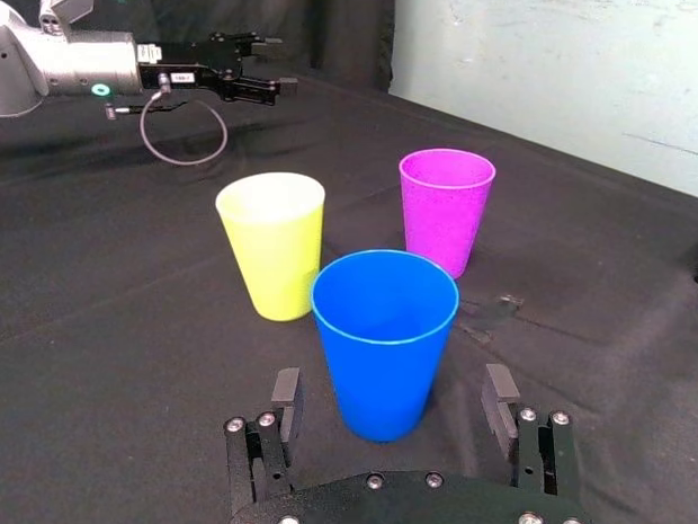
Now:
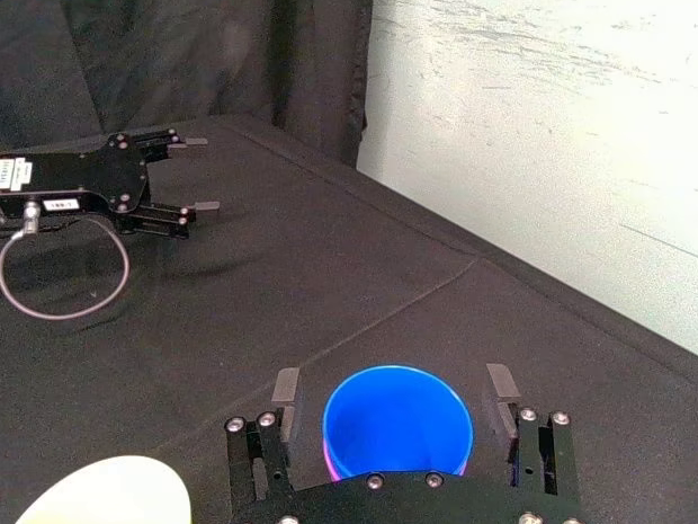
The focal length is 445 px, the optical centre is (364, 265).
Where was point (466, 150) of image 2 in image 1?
[485, 86]
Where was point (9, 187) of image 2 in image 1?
[148, 61]
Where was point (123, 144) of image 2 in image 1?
[221, 39]
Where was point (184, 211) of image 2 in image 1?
[272, 82]
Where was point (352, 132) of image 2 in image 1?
[383, 74]
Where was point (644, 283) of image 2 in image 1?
hidden
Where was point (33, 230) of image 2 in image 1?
[168, 90]
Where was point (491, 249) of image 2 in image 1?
[507, 136]
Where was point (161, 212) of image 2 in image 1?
[255, 82]
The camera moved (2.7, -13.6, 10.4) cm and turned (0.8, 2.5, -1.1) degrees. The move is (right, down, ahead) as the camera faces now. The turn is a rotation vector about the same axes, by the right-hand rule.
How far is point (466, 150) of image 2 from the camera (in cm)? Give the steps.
Match in image 1: (485, 86)
Lens distortion: small
Corrected for the turn = (485, 86) rotated by (-0.8, -2.5, 1.1) degrees = (467, 97)
Disparity in y = 97 - 150 = -53 px
Pixels from centre = 97 - 265 = -168 px
Depth = (focal length * move down - pixels from centre * move ahead) / disparity = (445 * (-13.6) - (-168) * 10.4) / (-53) = (-6052 - (-1747.2)) / (-53) = -4304.8 / (-53) = 81.2 cm
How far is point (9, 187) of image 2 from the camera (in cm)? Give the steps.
Match in image 1: (148, 61)
Lens distortion: small
Corrected for the turn = (148, 61) rotated by (-0.8, -2.5, 1.1) degrees = (129, 60)
Disparity in y = 60 - 187 = -127 px
Pixels from centre = 60 - 265 = -205 px
Depth = (focal length * move down - pixels from centre * move ahead) / disparity = (445 * (-13.6) - (-205) * 10.4) / (-127) = (-6052 - (-2132)) / (-127) = -3920 / (-127) = 30.9 cm
